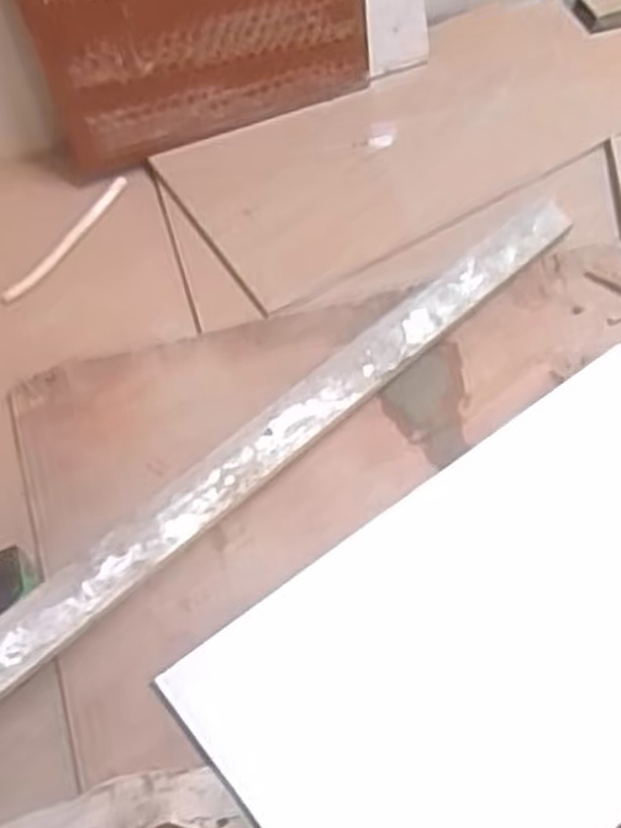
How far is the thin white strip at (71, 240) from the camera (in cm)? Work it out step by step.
Edge pixels: (127, 178), (4, 304)
True size ≈ 13.5 cm
Size in pixels = √((127 - 4)² + (304 - 178)²) = 176 px
Focal length ≈ 930 px
Distance = focal length × true size / size in pixels = 930 × 13.5 / 176 = 71.3 cm
